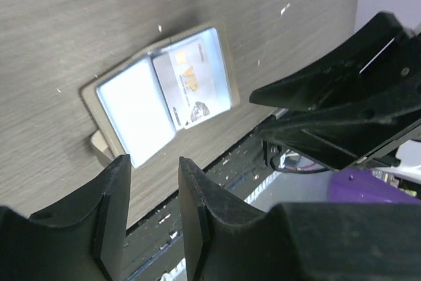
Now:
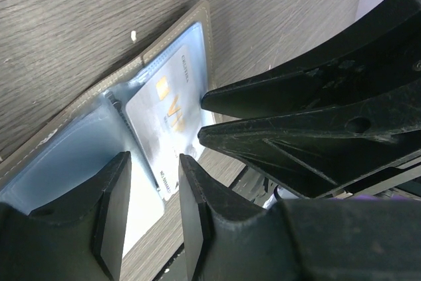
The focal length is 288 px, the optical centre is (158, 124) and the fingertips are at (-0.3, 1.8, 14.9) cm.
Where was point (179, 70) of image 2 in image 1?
[196, 52]
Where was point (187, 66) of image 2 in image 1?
[203, 52]
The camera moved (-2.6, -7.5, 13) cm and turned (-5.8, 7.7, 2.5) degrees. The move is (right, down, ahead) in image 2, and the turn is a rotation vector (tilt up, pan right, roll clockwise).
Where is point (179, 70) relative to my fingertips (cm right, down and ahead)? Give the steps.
In image 1: (196, 52)
Lens distortion: small
Corrected for the turn = (196, 52) rotated by (5.8, -7.7, -2.5) degrees = (154, 20)
Parallax in y = 20 − 70 = -50 px
Pixels from centre = 20 − 124 = -104 px
Depth = (focal length × move down − pixels from centre × move ahead) ÷ parallax = (288 × (-7.5) − (-104) × 13) ÷ (-50) = (-2160 − (-1352)) ÷ (-50) = -808 ÷ (-50) = 16.2 cm
Right of the camera = (x − centre x) × depth ÷ focal length = (179 − 158) × 16.2 ÷ 288 = 1.2 cm
Down from the camera = (y − centre y) × depth ÷ focal length = (70 − 124) × 16.2 ÷ 288 = -3.0 cm
From the fingertips = (right, down, depth) − fingertips = (1.2, -3.0, 16.2) − (-0.3, 1.8, 14.9) = (1.5, -4.8, 1.3) cm
If I closed now, would that point be between the fingertips? no
